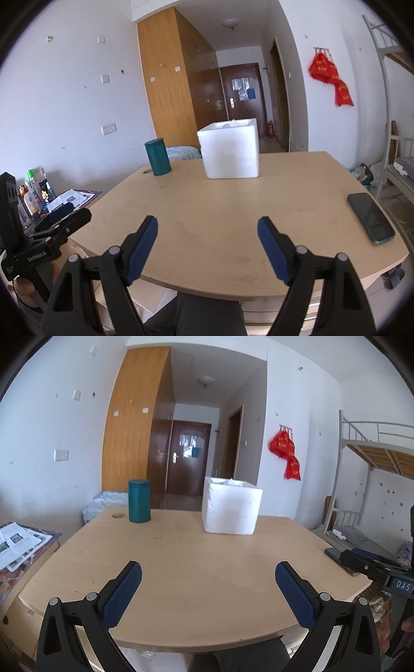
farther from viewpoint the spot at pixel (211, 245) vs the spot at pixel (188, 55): spot at pixel (188, 55)
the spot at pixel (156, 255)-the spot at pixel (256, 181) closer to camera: spot at pixel (156, 255)
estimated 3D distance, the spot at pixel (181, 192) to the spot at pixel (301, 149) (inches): 72.5
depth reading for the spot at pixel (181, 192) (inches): 18.9
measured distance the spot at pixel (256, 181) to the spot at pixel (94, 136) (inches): 53.1
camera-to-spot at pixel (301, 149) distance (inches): 68.9
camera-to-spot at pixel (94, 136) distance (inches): 43.0
